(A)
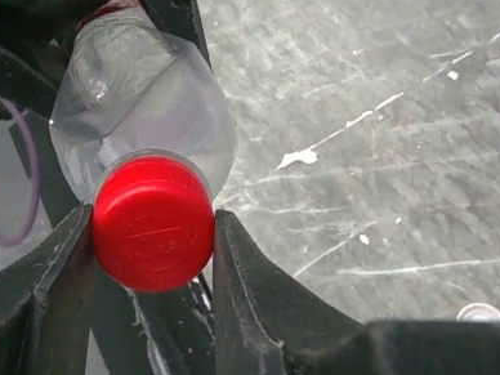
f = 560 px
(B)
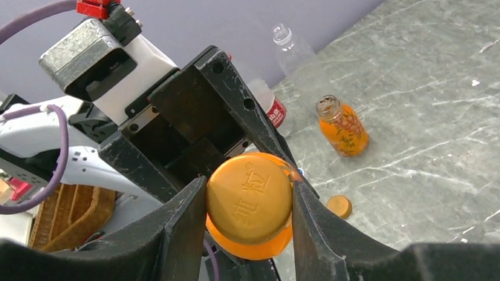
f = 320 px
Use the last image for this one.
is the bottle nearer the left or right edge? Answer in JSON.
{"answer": "right"}

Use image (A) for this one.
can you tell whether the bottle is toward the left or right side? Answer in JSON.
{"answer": "left"}

